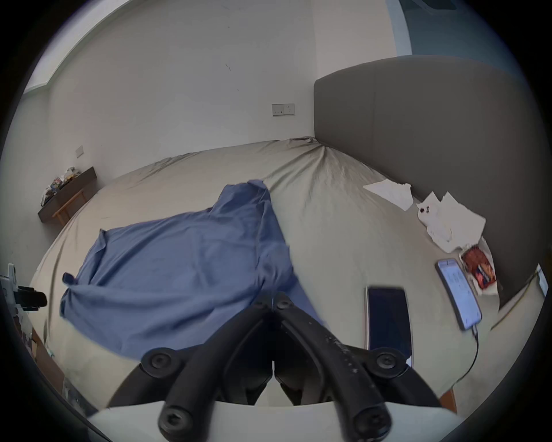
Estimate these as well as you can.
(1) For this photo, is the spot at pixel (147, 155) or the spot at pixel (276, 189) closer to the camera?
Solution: The spot at pixel (276, 189) is closer to the camera.
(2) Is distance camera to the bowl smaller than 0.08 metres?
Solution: I can't tell, because I don't see any bowl.
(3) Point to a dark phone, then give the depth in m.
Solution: (387, 317), 0.170 metres
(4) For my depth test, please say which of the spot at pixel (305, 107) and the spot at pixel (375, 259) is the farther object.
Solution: The spot at pixel (305, 107) is further away.
